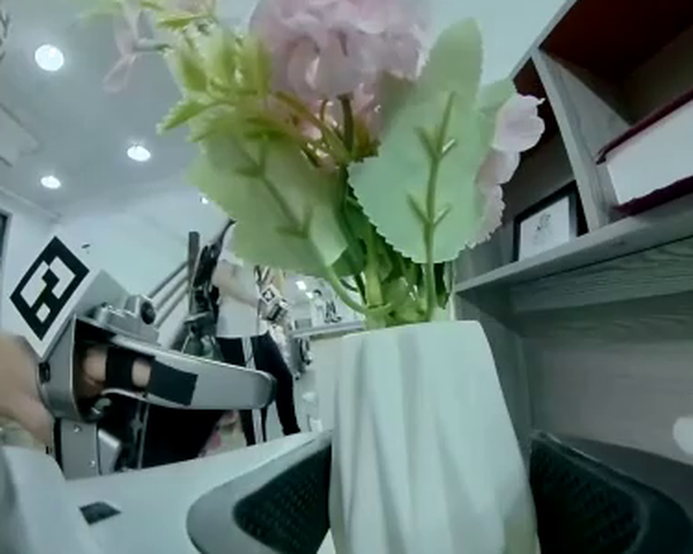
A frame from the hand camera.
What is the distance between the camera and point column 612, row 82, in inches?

7.8in.

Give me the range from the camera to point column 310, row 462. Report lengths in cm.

7.0cm.

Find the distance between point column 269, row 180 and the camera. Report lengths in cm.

8.2cm.

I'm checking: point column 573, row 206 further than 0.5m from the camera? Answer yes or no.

No.

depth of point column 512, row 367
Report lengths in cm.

42.3cm.

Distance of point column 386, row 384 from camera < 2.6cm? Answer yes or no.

No.

